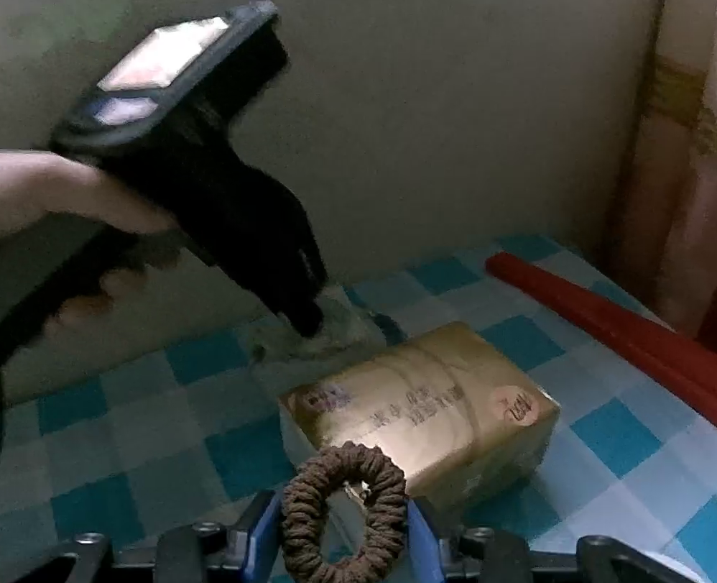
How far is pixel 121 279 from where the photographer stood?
0.721 feet

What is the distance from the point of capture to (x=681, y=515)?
278 mm

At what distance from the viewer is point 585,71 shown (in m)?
0.479

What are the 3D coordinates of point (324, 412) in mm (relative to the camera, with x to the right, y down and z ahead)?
(-18, 63, 273)

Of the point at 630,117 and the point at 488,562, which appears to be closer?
the point at 488,562

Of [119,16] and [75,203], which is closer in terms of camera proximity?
[75,203]

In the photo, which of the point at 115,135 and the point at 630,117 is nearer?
the point at 115,135

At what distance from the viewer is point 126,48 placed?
0.282 metres

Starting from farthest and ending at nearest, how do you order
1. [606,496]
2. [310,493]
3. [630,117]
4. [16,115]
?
[630,117] → [606,496] → [16,115] → [310,493]

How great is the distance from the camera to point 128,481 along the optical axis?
0.299 m

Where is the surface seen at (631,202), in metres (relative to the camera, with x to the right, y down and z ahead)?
(0.329, -0.119, 0.587)

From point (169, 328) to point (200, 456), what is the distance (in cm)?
12.7

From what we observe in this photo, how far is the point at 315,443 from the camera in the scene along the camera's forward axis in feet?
0.852

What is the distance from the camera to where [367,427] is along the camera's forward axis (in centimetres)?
26.5

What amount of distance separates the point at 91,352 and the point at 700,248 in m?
0.554

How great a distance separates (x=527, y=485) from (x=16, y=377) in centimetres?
37.3

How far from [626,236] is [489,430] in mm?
458

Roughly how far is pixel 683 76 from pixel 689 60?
21 mm

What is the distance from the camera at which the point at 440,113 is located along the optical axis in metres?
0.429

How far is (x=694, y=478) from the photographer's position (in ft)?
0.987

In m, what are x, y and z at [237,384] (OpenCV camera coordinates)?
(-0.087, 0.065, 0.371)

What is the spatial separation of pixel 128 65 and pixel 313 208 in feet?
0.698

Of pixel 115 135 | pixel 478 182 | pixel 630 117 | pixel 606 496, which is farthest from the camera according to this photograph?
pixel 630 117
